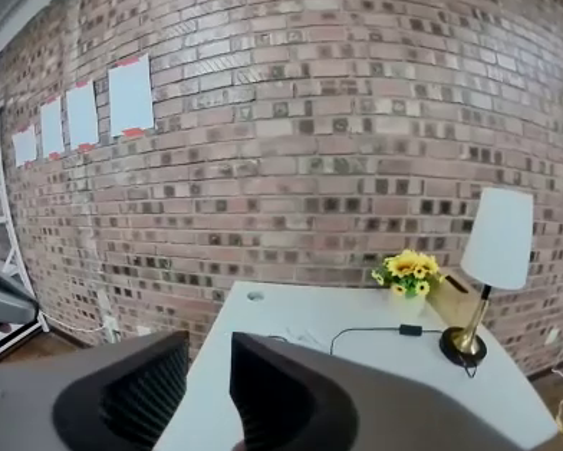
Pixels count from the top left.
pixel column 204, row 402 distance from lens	12.5 inches
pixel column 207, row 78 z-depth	24.3 inches
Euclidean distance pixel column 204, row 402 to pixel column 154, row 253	25.4 inches
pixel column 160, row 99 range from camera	24.8 inches
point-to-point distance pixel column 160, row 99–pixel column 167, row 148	7.4 inches
